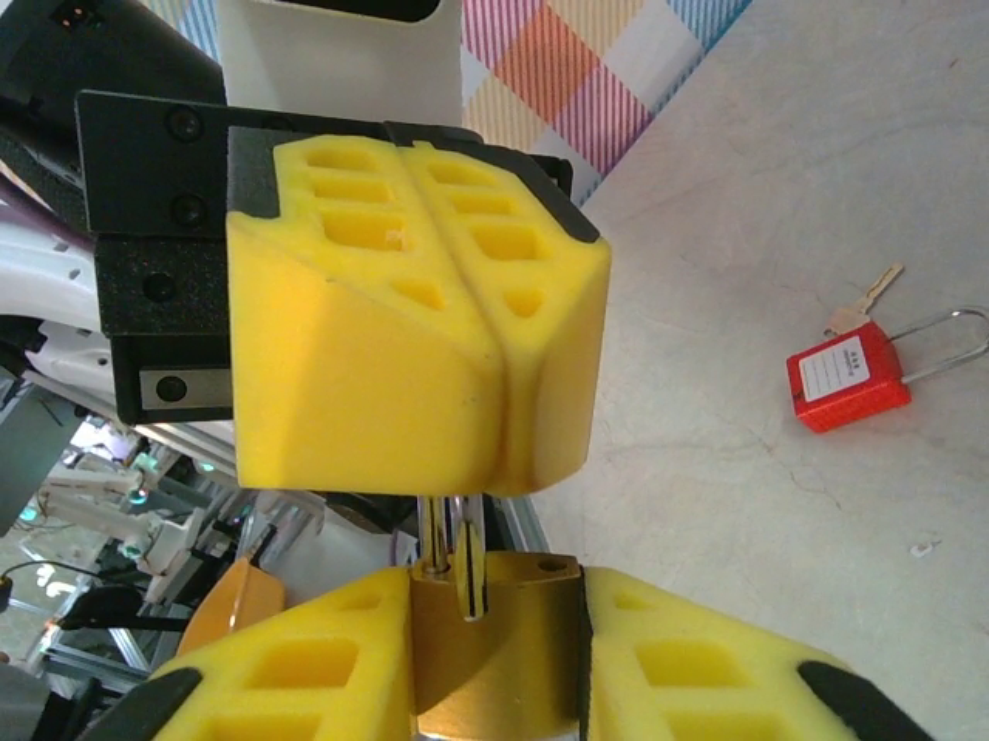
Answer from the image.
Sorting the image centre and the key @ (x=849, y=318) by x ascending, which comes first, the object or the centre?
The centre.
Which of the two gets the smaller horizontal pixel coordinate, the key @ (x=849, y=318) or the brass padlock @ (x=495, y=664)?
The brass padlock.
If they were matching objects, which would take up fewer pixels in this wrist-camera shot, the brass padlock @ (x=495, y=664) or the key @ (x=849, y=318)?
The key.
